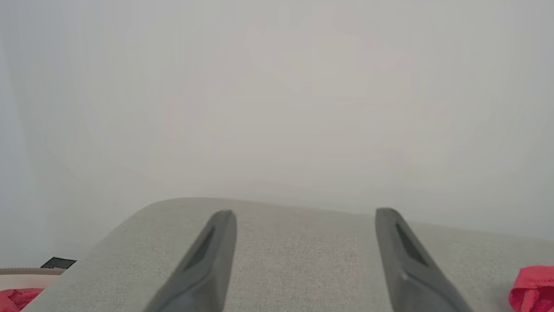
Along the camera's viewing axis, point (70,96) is 29.3 inches out.
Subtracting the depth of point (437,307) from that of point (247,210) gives 18.1 inches.
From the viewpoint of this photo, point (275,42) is 24.8 inches away.
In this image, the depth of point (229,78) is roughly 26.5 inches.
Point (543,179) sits 25.6 inches from the camera.
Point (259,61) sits 25.6 inches from the camera.
